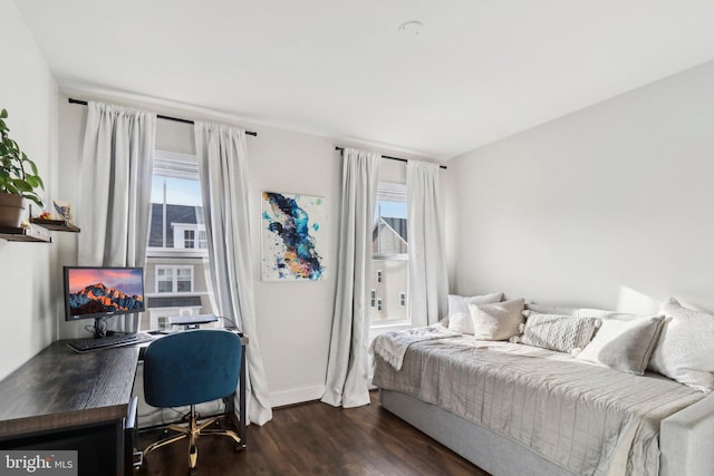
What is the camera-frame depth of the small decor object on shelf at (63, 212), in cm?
230.5
